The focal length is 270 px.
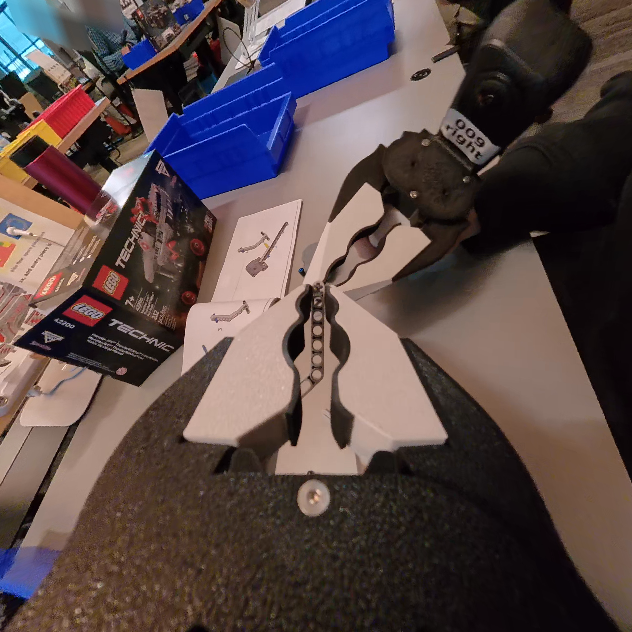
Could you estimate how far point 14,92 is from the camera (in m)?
3.141

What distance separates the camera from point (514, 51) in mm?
114

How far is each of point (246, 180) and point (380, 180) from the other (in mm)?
413

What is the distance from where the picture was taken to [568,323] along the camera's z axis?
0.734 ft

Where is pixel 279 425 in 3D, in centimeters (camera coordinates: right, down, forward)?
(-1.0, 2.8, 6.9)

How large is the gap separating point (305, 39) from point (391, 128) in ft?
1.082

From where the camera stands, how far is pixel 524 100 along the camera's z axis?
0.412ft

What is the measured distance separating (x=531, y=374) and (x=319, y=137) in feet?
1.727

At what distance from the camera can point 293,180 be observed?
0.475 meters

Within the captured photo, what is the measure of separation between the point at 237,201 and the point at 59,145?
5.562ft

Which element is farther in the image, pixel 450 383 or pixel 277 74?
pixel 277 74

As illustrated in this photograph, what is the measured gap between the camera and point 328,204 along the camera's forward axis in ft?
1.336

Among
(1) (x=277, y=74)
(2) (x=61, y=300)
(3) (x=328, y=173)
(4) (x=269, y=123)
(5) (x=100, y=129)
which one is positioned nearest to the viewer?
(2) (x=61, y=300)

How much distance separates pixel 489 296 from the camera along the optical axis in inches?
9.85

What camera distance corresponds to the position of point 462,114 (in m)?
0.161

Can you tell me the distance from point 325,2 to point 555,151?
76.4 cm

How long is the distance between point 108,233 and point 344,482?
0.379 meters

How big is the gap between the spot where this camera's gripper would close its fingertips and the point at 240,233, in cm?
35.3

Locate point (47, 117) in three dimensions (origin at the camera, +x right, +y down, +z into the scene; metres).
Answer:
(-1.468, -1.085, 1.448)

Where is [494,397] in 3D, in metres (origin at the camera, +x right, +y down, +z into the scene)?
(0.142, 0.065, 0.211)

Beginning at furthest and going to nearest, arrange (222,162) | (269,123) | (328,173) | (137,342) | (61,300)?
(269,123)
(222,162)
(328,173)
(137,342)
(61,300)

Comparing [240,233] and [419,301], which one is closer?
[419,301]

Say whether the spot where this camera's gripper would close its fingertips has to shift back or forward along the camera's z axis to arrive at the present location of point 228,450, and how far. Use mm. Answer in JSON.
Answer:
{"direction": "back", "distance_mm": 90}

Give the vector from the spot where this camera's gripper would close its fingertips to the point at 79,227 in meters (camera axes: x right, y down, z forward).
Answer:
(-0.316, -0.104, 0.202)

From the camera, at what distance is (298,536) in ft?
0.148

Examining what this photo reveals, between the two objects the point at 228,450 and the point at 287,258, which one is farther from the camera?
the point at 287,258

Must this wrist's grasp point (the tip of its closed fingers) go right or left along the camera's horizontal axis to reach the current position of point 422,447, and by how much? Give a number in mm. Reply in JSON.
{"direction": "right", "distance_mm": 25}
